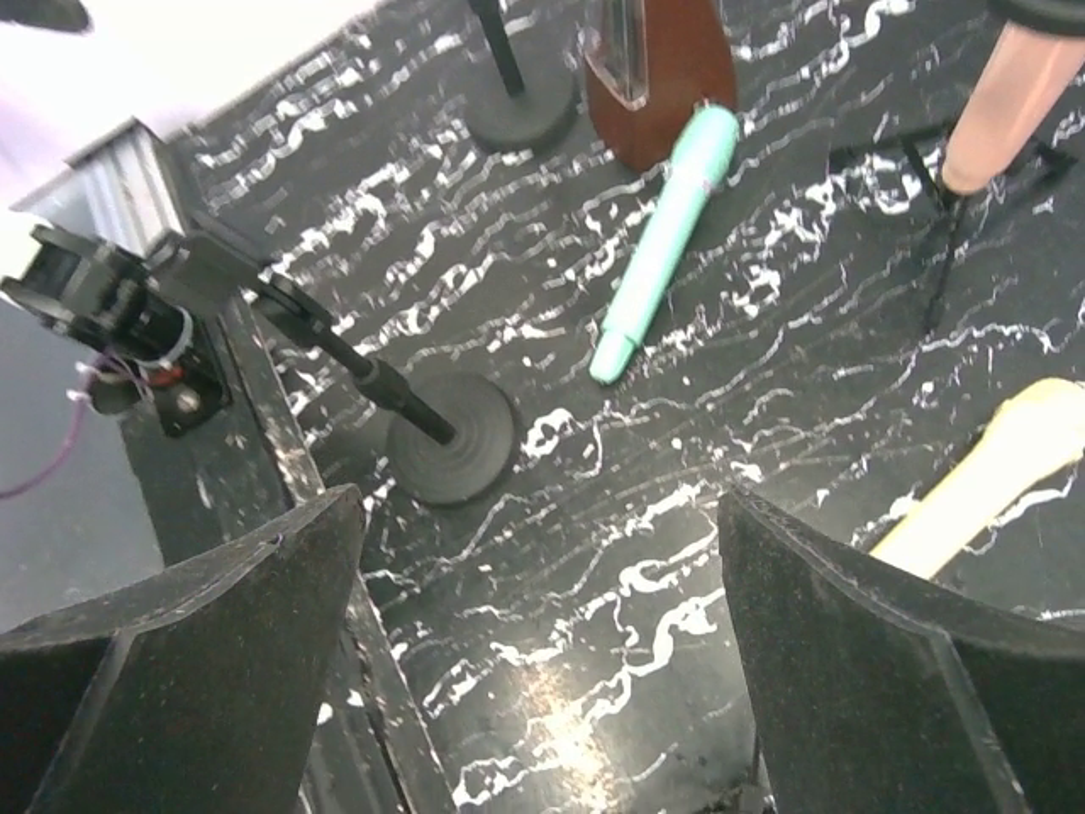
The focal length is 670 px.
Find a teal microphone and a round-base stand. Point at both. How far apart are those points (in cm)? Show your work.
Teal microphone: pixel (702, 153), depth ≈ 50.9 cm
Round-base stand: pixel (453, 473), depth ≈ 50.2 cm
Offset across the image ≈ 31.0 cm
Depth offset = 50.9 − 50.2 = 0.7 cm
Distance = √(offset across the image² + depth offset²) = √(31.0² + 0.7²) = 31.0 cm
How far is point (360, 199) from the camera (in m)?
0.64
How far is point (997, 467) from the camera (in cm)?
39.2
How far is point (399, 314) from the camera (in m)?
0.58
